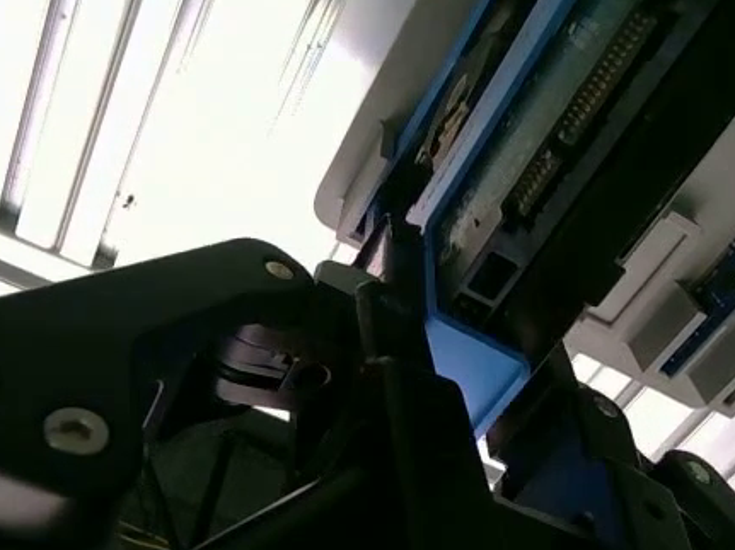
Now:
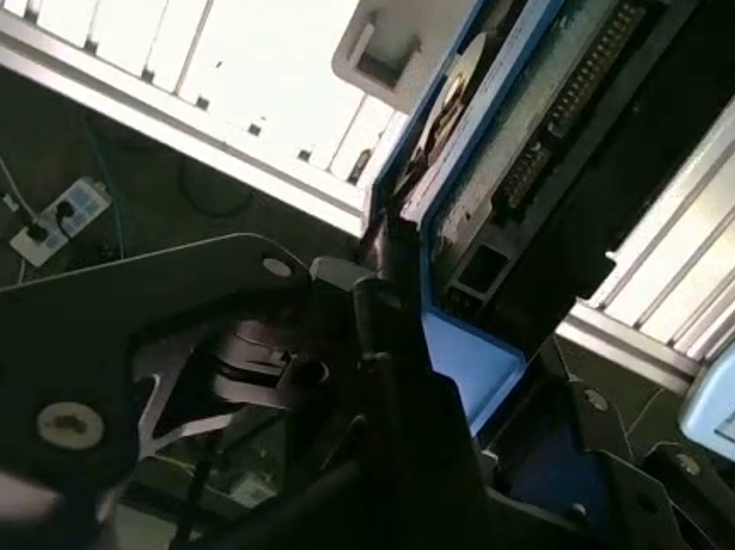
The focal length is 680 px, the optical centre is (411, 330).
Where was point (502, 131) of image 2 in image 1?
moved
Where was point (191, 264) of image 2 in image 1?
on the gripper
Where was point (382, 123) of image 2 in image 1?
hidden
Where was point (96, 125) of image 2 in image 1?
hidden
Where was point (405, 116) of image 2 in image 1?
hidden
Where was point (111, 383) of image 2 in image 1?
on the gripper
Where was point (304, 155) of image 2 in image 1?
hidden
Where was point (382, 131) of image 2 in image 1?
hidden
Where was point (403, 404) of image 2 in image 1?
on the gripper
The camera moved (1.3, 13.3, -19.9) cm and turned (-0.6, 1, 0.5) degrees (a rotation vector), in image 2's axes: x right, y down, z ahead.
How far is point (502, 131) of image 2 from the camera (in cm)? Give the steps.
In image 1: it moved, so can't triangulate
Depth ≈ 13.0 cm
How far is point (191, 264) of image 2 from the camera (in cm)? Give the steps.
In image 1: it moves with the camera, so can't triangulate
Depth ≈ 9.8 cm
